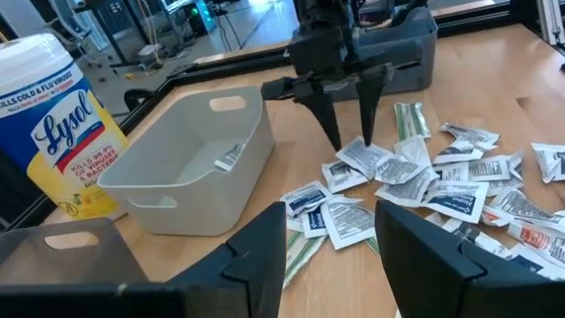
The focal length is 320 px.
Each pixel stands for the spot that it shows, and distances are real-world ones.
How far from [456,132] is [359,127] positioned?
118 millimetres

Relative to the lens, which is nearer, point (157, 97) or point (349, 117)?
point (349, 117)

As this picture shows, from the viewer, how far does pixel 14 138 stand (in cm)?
32.8

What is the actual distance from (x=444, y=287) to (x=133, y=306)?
0.057m

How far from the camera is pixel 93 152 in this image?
1.204ft

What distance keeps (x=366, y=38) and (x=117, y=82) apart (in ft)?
12.823

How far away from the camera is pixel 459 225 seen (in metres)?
0.253

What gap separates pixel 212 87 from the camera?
2.264ft

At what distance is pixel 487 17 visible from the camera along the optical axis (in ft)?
1.807

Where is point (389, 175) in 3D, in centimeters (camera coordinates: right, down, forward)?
(11.0, 1.7, 32.4)

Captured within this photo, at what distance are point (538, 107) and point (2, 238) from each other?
0.567 meters

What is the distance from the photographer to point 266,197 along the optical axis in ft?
1.188

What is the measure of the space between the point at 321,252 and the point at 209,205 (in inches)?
4.44

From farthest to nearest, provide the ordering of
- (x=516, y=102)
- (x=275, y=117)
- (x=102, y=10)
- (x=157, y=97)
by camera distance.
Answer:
1. (x=102, y=10)
2. (x=157, y=97)
3. (x=275, y=117)
4. (x=516, y=102)

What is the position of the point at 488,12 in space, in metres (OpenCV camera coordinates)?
(0.382, -0.272, 0.567)

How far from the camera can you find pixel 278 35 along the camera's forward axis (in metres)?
3.104

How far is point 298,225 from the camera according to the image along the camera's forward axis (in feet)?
1.021

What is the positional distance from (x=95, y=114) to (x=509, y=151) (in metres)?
0.446

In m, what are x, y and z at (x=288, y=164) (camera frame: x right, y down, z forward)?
(0.008, 0.007, 0.399)

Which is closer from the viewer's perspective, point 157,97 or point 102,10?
point 157,97

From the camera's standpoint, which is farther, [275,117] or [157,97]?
[157,97]

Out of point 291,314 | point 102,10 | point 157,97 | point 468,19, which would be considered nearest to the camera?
point 291,314

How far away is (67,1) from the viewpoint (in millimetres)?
3908
